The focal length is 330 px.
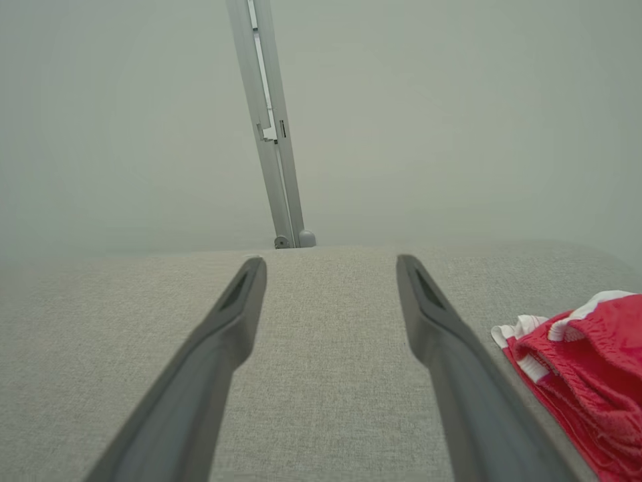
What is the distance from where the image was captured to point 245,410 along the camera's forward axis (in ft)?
0.832

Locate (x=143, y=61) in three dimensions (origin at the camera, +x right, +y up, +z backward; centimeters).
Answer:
(-36.2, 36.5, -65.8)

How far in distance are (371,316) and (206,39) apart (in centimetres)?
61.3

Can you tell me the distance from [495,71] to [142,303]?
695 millimetres

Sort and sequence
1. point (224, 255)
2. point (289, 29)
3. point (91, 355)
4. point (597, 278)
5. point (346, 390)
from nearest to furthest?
point (346, 390), point (91, 355), point (597, 278), point (224, 255), point (289, 29)

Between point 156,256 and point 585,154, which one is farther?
point 585,154

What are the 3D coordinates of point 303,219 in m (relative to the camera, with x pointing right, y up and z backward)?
(-0.043, 0.051, -0.803)

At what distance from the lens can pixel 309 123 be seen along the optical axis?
2.264 feet

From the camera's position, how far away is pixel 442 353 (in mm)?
77

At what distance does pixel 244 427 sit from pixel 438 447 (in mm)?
136

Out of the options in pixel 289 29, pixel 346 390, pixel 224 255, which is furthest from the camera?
pixel 289 29

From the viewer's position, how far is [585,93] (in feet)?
1.965

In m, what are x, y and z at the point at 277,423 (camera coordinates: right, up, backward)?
(-0.032, -0.135, -0.243)

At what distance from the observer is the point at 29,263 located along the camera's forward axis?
0.558 m

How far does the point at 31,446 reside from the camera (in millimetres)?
244

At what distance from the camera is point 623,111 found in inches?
23.77

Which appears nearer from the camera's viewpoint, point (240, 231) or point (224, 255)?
point (224, 255)

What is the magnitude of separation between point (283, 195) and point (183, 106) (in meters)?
0.282

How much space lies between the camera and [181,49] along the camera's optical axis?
25.16 inches

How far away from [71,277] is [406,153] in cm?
63.8

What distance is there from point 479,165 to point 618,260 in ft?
1.117

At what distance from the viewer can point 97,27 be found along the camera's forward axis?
2.085ft

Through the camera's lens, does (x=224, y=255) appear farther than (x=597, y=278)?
Yes
